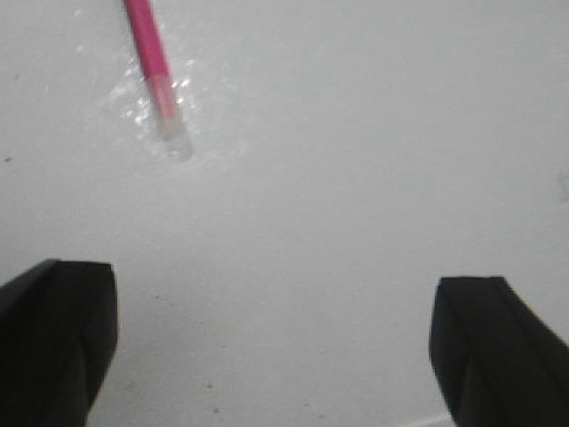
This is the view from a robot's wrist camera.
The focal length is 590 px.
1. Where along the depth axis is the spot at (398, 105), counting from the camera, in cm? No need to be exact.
34 cm
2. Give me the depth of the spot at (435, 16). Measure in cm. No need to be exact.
36 cm
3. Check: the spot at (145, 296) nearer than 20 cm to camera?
no
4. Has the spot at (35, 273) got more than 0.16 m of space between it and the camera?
no
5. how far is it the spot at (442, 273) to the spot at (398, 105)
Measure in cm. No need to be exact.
10 cm
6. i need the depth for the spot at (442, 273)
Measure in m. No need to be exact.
0.31 m
